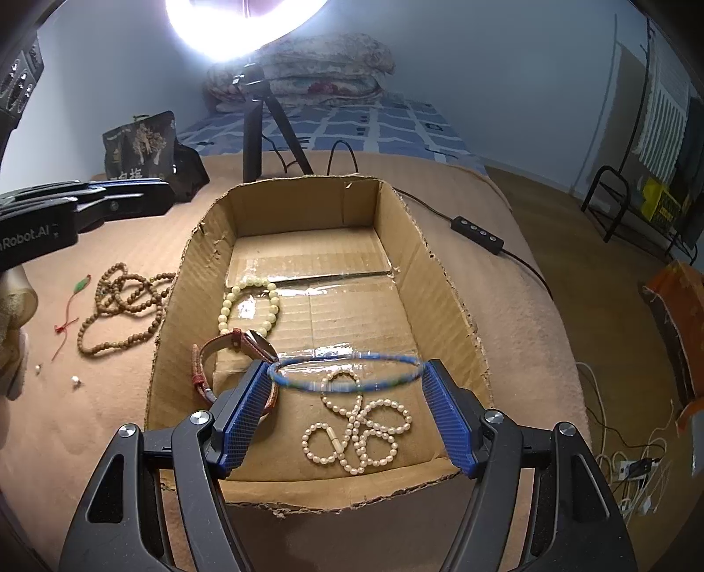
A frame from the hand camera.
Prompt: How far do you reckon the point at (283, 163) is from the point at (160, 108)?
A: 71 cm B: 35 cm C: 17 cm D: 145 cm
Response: A

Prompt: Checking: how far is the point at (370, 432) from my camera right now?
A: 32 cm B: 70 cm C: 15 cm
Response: C

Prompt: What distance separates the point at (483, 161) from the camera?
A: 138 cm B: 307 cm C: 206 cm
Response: A

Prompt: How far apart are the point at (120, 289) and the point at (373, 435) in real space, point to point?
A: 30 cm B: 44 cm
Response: A

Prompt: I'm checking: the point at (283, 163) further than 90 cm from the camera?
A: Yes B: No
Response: B

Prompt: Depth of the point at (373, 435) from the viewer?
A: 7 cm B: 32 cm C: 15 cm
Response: C

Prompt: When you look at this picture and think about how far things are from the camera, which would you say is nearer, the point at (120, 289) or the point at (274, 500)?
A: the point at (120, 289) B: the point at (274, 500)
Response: B

